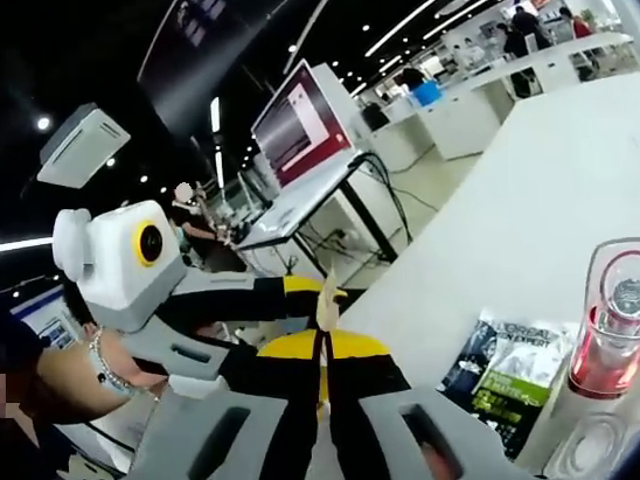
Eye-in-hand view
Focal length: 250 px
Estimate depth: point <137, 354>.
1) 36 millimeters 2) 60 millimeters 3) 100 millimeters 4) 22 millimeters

3) 100 millimeters

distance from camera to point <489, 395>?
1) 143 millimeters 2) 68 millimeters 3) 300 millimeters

1) 143 millimeters

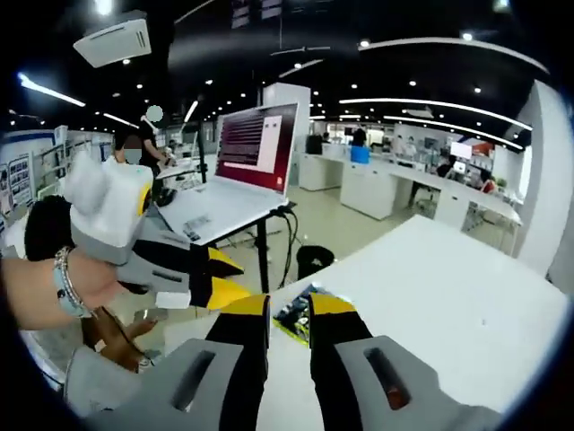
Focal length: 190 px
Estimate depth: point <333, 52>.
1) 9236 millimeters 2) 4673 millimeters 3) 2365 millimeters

3) 2365 millimeters

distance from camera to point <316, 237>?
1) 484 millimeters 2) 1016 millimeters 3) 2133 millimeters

3) 2133 millimeters

